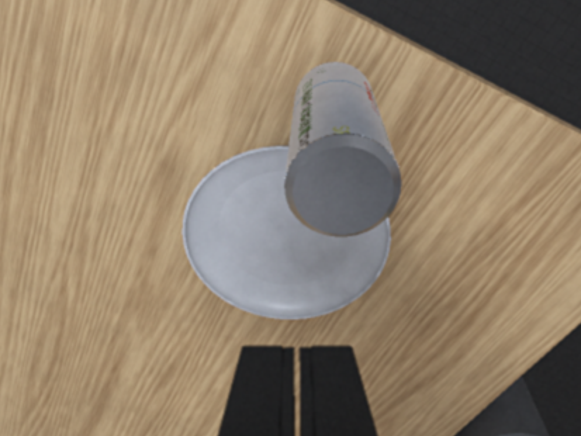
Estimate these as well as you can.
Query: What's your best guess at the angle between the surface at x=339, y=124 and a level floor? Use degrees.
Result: 90
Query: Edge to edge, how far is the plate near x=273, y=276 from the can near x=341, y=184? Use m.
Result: 0.006
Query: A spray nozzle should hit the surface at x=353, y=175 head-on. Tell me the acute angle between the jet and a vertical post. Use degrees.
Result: 0
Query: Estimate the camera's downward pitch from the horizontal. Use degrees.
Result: 58
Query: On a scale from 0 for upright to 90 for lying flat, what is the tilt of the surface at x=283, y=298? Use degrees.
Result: 68
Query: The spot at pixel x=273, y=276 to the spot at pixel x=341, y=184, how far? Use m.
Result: 0.211
